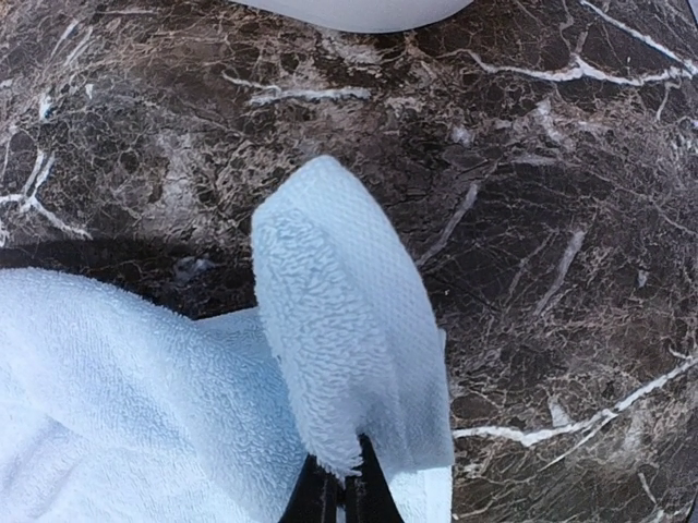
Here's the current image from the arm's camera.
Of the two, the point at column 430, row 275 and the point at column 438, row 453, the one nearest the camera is the point at column 438, row 453.
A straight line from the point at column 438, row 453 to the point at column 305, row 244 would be 71 mm long.
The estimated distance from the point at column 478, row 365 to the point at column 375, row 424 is 69 mm.
